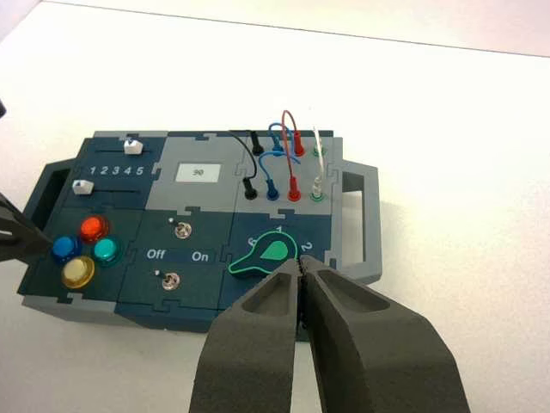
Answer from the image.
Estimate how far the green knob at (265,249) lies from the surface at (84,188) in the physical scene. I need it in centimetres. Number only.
22.4

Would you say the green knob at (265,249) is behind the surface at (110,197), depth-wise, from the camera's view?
No.

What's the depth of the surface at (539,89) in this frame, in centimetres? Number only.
52.2

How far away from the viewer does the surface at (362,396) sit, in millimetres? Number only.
71

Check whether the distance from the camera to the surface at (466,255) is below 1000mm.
Yes.

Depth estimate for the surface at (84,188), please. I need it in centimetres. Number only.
40.5

